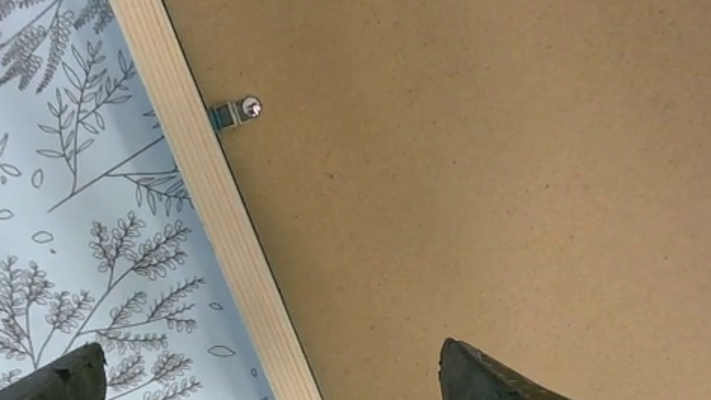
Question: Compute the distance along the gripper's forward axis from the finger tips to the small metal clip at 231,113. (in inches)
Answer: about 3.4 in

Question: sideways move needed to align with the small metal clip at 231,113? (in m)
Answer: 0.013 m to the left

